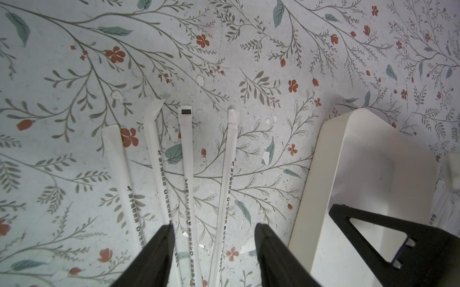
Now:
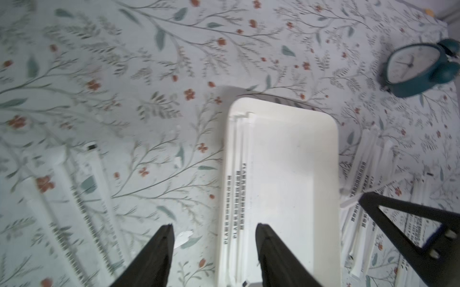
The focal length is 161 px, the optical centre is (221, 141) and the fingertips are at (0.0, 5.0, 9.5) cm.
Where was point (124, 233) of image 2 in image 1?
[197, 221]
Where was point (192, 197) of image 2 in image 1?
[272, 201]
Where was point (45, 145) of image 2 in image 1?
[139, 93]
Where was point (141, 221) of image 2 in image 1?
[216, 213]
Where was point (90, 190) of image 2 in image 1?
[173, 161]
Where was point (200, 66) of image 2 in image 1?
[309, 58]
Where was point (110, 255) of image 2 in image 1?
[177, 241]
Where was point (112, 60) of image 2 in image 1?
[227, 20]
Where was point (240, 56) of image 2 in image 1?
[347, 61]
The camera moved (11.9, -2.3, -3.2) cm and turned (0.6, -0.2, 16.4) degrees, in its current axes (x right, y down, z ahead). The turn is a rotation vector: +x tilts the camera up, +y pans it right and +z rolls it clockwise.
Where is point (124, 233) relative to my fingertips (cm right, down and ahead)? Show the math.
In image 1: (197, 221)
Lens distortion: small
Corrected for the turn = (197, 221) rotated by (-0.6, 0.2, -16.4) degrees = (221, 227)
Shift in x = 221 − 124 = 97 px
Pixels from centre = 221 − 221 = 0 px
Depth = (focal length × move right − pixels from centre × move ahead) ÷ shift = (161 × 11.9 − 0 × (-3.2)) ÷ 97 = (1915.9 − 0) ÷ 97 = 1915.9 ÷ 97 = 19.8 cm
Right of the camera ≈ -11.8 cm
Down from the camera ≈ 10.6 cm
From the fingertips = (right, down, depth) − fingertips = (-11.8, 10.6, 19.8) − (0.0, 5.0, 9.5) = (-11.8, 5.6, 10.3) cm
Between the fingers? no
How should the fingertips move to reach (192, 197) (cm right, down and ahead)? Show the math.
In image 1: (272, 201)
Lens distortion: small
Corrected for the turn = (272, 201) rotated by (-0.6, 0.2, -16.4) degrees = (288, 186)
Shift in x = 288 − 192 = 96 px
Pixels from centre = 288 − 221 = 67 px
Depth = (focal length × move right − pixels from centre × move ahead) ÷ shift = (161 × 11.9 − 67 × (-3.2)) ÷ 96 = (1915.9 − (-214.4)) ÷ 96 = 2130.3 ÷ 96 = 22.2 cm
Right of the camera ≈ -3.8 cm
Down from the camera ≈ 7.1 cm
From the fingertips = (right, down, depth) − fingertips = (-3.8, 7.1, 22.2) − (0.0, 5.0, 9.5) = (-3.8, 2.1, 12.7) cm
Between the fingers? no
